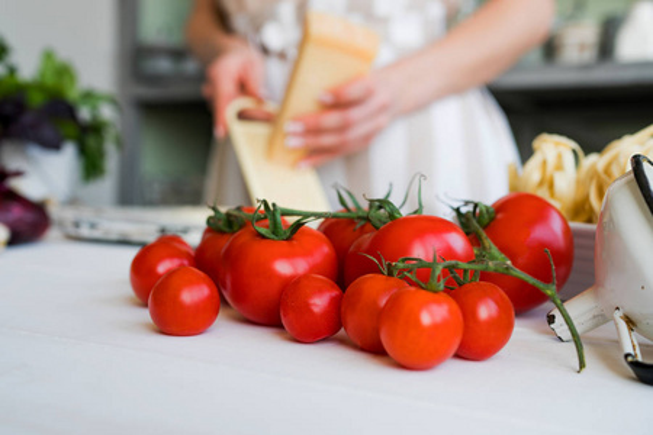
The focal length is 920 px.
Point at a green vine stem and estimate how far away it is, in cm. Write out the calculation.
Location: (499, 270)
Endpoints: (401, 258), (579, 335)
Size in pixels = sqrt((579 - 401)**2 + (335 - 258)**2) = 194 px
True size ~ 10.6 cm
Depth = focal length * true size / size in pixels = 920 * 10.6 / 194 = 50.3 cm
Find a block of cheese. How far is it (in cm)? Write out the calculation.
Location: (321, 71)
Endpoints: (270, 158), (351, 22)
Size in pixels = sqrt((351 - 270)**2 + (158 - 22)**2) = 158 px
True size ~ 18.1 cm
Depth = focal length * true size / size in pixels = 920 * 18.1 / 158 = 105.4 cm
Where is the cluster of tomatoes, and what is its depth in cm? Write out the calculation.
Location: (357, 284)
Endpoints: (135, 284), (566, 276)
Size in pixels = sqrt((566 - 135)**2 + (284 - 276)**2) = 431 px
True size ~ 25.6 cm
Depth = focal length * true size / size in pixels = 920 * 25.6 / 431 = 54.6 cm
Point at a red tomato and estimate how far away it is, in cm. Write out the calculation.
Location: (411, 244)
Endpoints: (347, 257), (465, 235)
Size in pixels = sqrt((465 - 347)**2 + (257 - 235)**2) = 120 px
True size ~ 7.0 cm
Depth = focal length * true size / size in pixels = 920 * 7.0 / 120 = 53.7 cm
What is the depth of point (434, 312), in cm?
48.7
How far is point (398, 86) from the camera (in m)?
1.213
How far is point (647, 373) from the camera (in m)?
0.485
